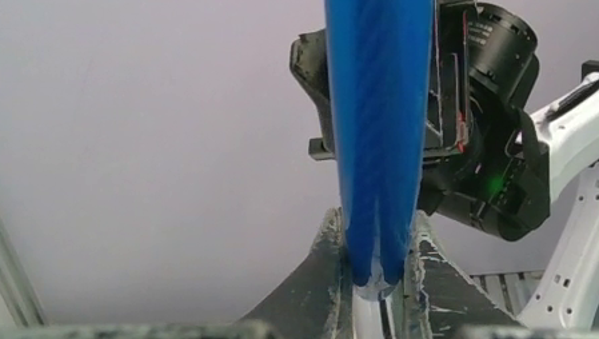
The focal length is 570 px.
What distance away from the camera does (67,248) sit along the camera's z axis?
96.1 cm

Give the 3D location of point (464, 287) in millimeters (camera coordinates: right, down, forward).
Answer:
(27, 19, 90)

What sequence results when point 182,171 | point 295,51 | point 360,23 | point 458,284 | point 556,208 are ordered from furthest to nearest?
1. point 182,171
2. point 556,208
3. point 295,51
4. point 458,284
5. point 360,23

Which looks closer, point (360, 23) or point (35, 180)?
point (360, 23)

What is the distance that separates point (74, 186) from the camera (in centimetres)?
90.9

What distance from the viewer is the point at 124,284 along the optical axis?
97.4 centimetres

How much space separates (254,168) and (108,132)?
0.210 metres

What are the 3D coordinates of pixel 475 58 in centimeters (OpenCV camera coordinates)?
(10.9, -6.9, 34.2)

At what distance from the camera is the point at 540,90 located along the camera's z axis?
718mm

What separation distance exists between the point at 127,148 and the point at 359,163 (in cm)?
82.1

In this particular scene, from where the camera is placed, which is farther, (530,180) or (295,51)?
(530,180)

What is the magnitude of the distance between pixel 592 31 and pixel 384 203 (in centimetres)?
70.7

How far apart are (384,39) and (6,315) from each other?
1.061 m

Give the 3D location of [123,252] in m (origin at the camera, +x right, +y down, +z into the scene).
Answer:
(-0.268, 0.129, 0.947)

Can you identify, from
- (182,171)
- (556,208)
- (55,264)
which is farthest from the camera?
(55,264)

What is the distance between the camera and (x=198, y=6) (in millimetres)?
761

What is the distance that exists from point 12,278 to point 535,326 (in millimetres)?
812

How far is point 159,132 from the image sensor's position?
2.783 feet

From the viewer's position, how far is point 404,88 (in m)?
0.078

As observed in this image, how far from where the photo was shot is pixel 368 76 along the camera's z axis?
76mm

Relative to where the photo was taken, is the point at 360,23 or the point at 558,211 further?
the point at 558,211

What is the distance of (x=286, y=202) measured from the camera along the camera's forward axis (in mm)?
863

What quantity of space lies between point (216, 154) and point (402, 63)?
0.782 meters
